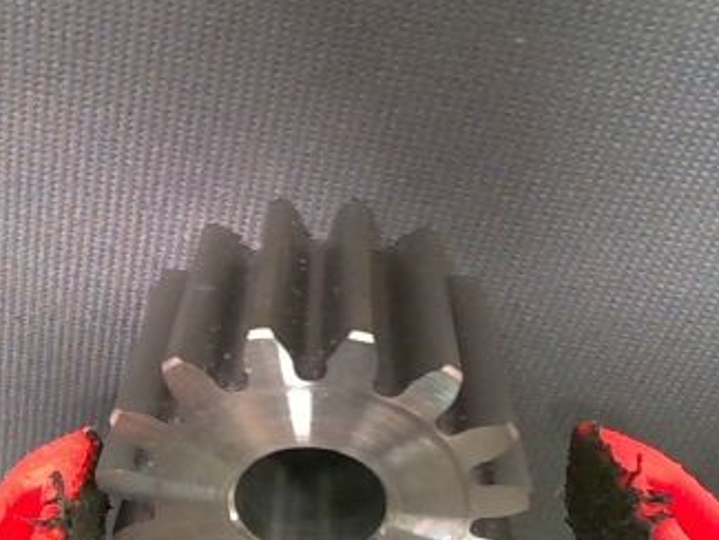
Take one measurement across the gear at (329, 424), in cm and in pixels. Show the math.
True size ≈ 3.9 cm
Edges: (130, 364), (527, 485)
Size in pixels = √((527 - 130)² + (485 - 364)²) = 415 px
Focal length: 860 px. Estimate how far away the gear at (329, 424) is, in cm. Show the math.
Depth = focal length · true size / size in pixels = 860 · 3.9 / 415 = 8.1 cm
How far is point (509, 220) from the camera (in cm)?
9.1
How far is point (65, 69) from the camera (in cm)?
8.6
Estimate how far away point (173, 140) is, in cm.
8.9
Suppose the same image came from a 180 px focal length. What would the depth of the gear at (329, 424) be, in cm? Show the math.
Depth = focal length · true size / size in pixels = 180 · 3.9 / 415 = 1.7 cm
